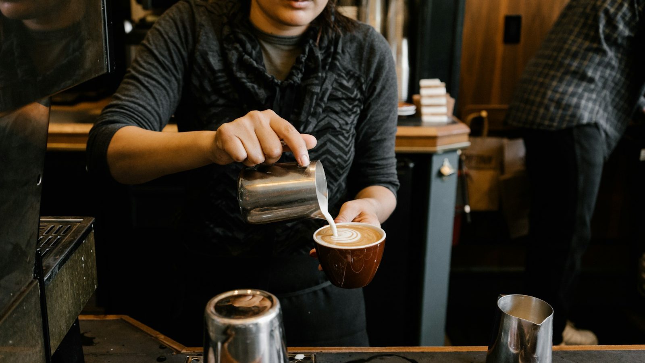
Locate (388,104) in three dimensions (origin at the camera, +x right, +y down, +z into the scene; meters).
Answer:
(0.16, -0.19, 1.38)

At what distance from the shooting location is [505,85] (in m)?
3.06

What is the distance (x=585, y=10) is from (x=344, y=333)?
5.67ft

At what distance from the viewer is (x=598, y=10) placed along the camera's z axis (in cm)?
221

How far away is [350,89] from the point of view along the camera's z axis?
1327mm

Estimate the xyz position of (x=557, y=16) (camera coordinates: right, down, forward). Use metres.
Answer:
(1.25, -0.87, 2.96)

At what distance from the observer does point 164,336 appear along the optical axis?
104cm

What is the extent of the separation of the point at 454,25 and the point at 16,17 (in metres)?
2.14

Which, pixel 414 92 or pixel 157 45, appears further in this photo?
pixel 414 92

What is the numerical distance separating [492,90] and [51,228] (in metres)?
2.66

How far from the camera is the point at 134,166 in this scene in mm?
1113

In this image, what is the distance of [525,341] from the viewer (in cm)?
86

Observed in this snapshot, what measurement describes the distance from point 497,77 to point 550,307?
2.32 meters

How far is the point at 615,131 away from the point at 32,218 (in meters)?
2.37

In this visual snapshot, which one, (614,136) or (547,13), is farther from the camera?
(547,13)

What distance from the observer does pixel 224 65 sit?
1.27m

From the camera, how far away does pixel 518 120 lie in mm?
2434

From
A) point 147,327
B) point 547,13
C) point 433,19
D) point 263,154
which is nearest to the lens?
point 263,154

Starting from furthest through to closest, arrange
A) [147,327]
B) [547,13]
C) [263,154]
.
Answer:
[547,13] > [147,327] > [263,154]

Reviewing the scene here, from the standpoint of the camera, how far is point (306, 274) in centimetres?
133

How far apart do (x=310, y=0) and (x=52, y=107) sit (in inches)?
61.4

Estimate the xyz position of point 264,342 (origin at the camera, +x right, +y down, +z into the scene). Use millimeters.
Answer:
(-66, 183, 632)

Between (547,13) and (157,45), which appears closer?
(157,45)
